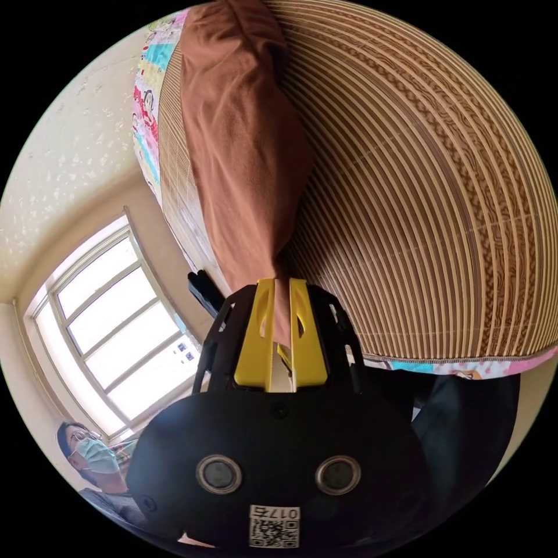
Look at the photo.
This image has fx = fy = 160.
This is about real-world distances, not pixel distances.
dist the spot at pixel 310,379 to the spot at pixel 315,371?
Answer: 0.004 m
Tell me the distance between the camera and the spot at pixel 315,371.
1. 0.061 m
2. 0.117 m
Answer: 1.
At what distance from the camera does the spot at pixel 310,379 appear?
1. 0.059 m
2. 0.041 m
3. 0.084 m
Answer: 1.
